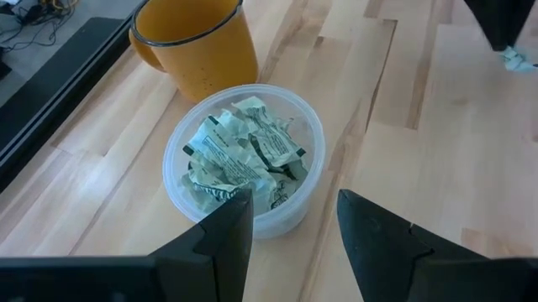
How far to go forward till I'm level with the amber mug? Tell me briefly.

0.172 metres forward.

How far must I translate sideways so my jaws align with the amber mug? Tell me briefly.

It's 0.075 metres left.

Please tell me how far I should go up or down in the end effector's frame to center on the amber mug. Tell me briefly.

0.045 metres up relative to the gripper axis.

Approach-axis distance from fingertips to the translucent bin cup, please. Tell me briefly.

0.091 metres forward.

